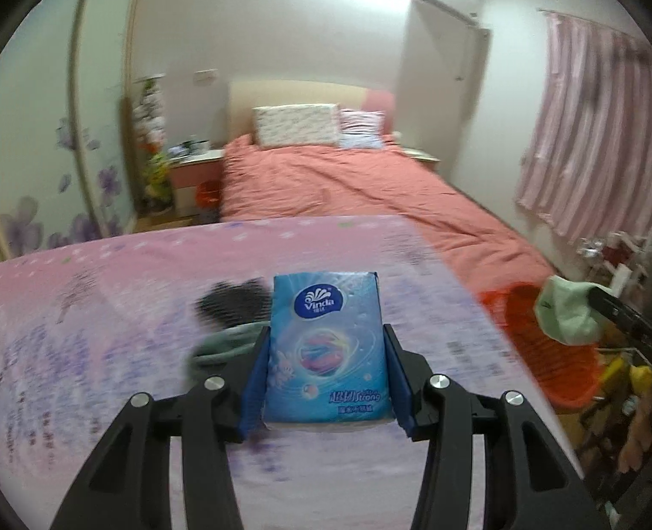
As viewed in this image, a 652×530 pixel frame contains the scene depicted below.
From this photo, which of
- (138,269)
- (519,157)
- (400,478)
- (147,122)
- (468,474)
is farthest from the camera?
(519,157)

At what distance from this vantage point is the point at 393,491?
155mm

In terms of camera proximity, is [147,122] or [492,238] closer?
[492,238]

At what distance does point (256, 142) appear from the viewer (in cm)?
179.0

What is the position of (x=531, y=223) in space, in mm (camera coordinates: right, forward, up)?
(2068, 2033, 432)

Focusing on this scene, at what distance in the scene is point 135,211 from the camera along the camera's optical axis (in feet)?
5.82

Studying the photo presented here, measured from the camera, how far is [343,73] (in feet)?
6.13

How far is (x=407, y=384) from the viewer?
2.96 inches

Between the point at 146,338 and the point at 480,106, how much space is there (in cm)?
339.9

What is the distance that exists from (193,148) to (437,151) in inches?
100.51

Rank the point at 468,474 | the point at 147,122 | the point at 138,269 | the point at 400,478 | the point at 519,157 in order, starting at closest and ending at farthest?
the point at 468,474, the point at 400,478, the point at 138,269, the point at 147,122, the point at 519,157

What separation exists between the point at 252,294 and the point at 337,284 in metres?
0.23

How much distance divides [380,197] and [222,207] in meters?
0.80

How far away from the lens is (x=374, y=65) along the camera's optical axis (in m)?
1.88

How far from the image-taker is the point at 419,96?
2.19 m

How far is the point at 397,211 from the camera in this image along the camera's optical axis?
1.19m

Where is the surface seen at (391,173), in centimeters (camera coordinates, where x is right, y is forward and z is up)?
(43.5, 164.0, 61.1)

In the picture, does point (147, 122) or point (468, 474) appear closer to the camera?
point (468, 474)

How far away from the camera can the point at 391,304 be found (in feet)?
1.10

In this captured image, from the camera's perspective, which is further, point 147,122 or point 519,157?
point 519,157

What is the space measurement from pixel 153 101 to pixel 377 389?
2199mm

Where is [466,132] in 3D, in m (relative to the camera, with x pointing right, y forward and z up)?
(1.683, 2.538, 1.597)

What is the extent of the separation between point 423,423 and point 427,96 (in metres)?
3.00
